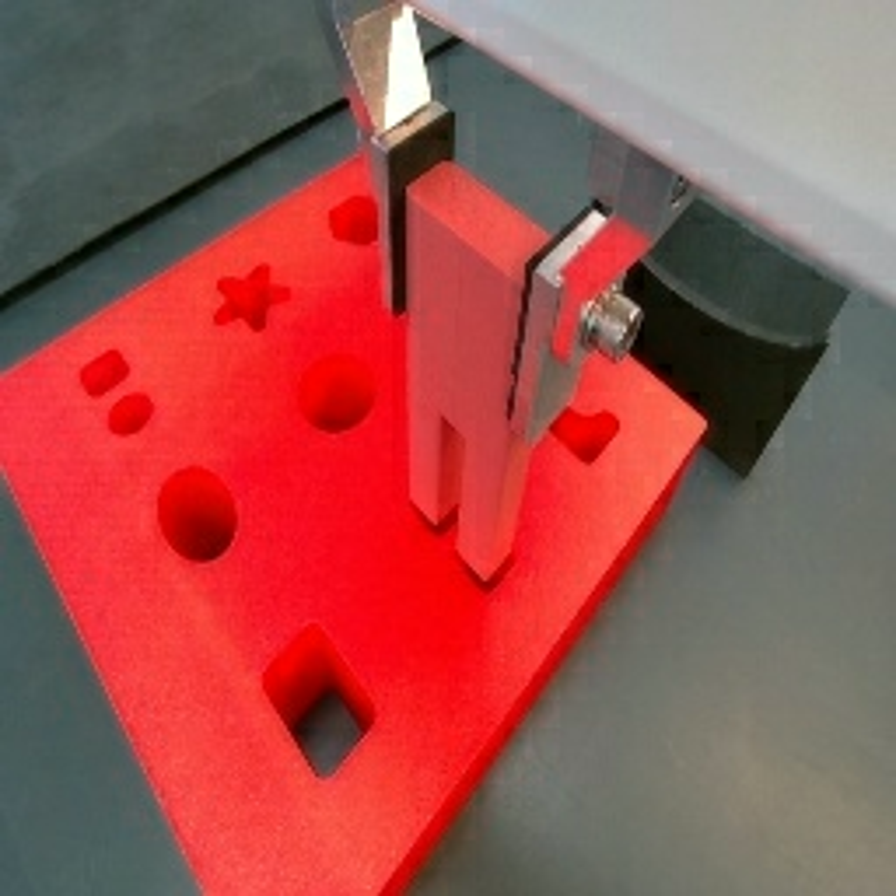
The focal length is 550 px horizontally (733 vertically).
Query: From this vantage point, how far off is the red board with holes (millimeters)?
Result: 207
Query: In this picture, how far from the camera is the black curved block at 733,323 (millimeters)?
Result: 256
